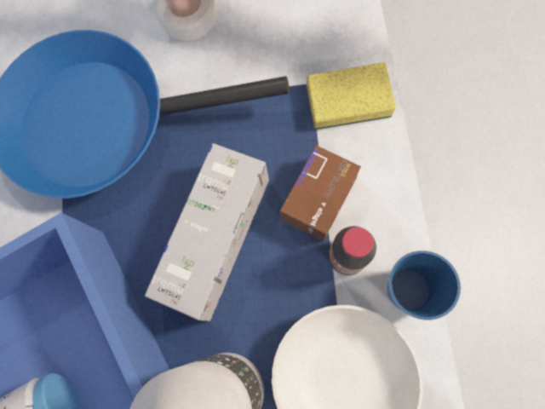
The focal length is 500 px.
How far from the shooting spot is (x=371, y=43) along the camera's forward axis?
69.0 centimetres

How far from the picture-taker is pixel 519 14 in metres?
1.458

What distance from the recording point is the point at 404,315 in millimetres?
603

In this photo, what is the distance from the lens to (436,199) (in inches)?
52.94

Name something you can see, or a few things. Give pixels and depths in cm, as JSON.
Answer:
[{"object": "sponge", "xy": [350, 95], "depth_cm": 64.0}, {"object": "box", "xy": [209, 233], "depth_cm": 56.2}, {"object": "bowl", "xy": [346, 363], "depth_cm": 58.8}, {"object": "cup", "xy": [424, 285], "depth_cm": 60.6}]

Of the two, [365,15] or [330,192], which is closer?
[330,192]

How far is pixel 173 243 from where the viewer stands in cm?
56.1

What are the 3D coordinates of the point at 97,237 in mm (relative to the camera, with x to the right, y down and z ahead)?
(-219, 41, 609)

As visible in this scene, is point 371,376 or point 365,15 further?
point 365,15

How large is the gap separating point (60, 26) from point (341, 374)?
0.626m

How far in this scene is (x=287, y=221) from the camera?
62.3cm

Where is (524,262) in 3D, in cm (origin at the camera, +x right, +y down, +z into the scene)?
(63.2, 14.4, 129.6)

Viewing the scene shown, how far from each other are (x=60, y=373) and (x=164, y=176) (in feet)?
0.919

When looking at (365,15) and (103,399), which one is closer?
(103,399)

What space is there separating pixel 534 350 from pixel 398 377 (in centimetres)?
84.7

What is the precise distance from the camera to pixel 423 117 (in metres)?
1.401

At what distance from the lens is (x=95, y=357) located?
0.604 metres

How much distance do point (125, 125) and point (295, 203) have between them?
268mm
